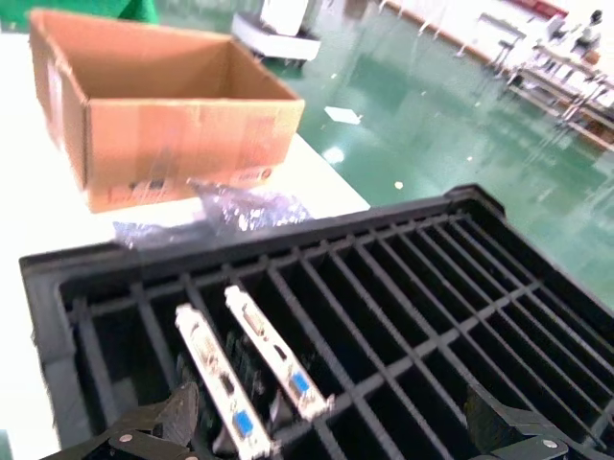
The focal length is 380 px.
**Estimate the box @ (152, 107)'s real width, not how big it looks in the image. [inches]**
14.2

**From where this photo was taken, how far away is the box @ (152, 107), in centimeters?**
43.0

